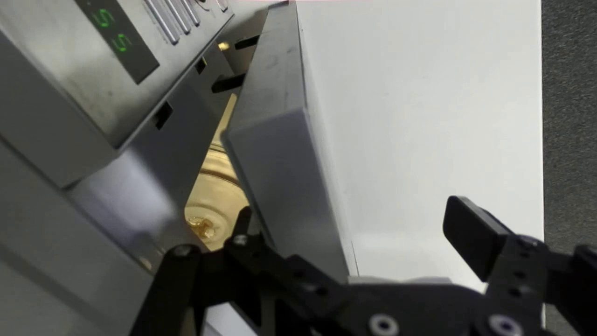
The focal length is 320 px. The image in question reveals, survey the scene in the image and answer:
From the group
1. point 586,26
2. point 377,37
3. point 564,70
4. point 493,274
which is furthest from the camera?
point 564,70

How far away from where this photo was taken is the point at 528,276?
0.297ft

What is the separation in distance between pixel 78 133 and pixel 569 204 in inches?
87.37

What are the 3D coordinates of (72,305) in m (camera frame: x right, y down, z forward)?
(-0.092, 0.058, 0.133)

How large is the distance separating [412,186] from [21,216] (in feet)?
1.328

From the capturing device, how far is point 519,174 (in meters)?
0.417

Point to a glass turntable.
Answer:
[217,187]

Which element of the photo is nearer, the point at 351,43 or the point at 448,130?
the point at 351,43

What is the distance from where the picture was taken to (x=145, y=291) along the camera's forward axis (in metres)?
0.128

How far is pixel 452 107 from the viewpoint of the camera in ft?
1.185

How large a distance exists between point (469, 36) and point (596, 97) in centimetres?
150.7

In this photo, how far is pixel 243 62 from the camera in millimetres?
328

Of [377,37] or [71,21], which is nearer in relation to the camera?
[71,21]

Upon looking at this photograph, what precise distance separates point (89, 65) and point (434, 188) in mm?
419

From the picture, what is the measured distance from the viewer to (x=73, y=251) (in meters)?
0.114

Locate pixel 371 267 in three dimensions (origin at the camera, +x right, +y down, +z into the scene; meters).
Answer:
(0.127, 0.162, 0.519)

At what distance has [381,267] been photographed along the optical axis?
51.9 centimetres

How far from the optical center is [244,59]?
0.327 m
